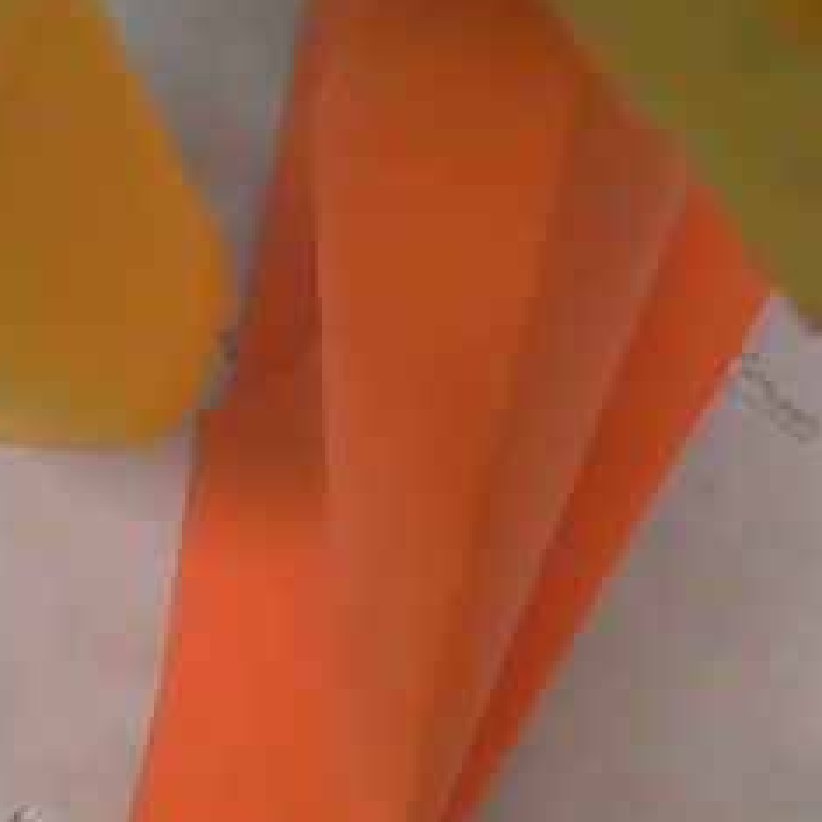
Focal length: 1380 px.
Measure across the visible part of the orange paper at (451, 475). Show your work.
Actual size ≈ 4.0 cm
Edges: (208, 417), (633, 519)
Size in the image = √((633 − 208)² + (519 − 417)²) = 437 px
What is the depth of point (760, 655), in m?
0.12
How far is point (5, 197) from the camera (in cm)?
6.1
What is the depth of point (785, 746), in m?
0.12
